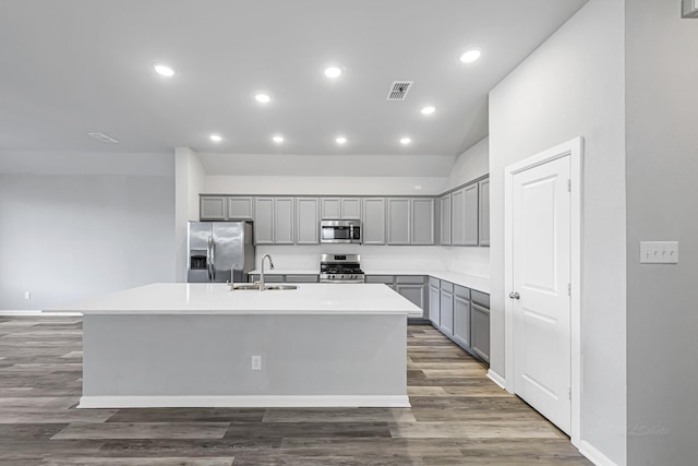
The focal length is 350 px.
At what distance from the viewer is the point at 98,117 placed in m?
4.32

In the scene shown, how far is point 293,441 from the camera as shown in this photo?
2391 mm

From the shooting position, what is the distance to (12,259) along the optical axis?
20.7ft

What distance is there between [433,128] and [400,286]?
102 inches

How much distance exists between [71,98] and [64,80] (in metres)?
0.45

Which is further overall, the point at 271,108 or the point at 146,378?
the point at 271,108

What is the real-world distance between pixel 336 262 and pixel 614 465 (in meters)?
4.73

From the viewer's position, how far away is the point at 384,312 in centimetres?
251

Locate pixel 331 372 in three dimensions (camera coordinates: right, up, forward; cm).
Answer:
(-15, -117, 290)

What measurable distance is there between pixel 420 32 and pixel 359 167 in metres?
3.42

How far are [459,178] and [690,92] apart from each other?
3.82 m

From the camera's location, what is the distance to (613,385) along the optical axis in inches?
80.4

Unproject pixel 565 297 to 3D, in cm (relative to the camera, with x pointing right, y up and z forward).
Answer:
(153, -45, 245)

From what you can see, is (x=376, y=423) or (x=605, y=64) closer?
(x=605, y=64)

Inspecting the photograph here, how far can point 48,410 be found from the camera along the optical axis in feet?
9.20

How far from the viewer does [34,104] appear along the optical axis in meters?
3.98

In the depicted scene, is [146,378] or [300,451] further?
[146,378]

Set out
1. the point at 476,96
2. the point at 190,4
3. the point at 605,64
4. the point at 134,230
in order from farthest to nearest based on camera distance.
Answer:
1. the point at 134,230
2. the point at 476,96
3. the point at 190,4
4. the point at 605,64

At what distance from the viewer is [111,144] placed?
538cm

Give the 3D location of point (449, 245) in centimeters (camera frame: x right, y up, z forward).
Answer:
(164, -20, 563)

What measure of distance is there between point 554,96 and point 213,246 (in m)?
4.70

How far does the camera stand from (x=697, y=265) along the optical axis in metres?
1.97

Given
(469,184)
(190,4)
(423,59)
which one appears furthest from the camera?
(469,184)
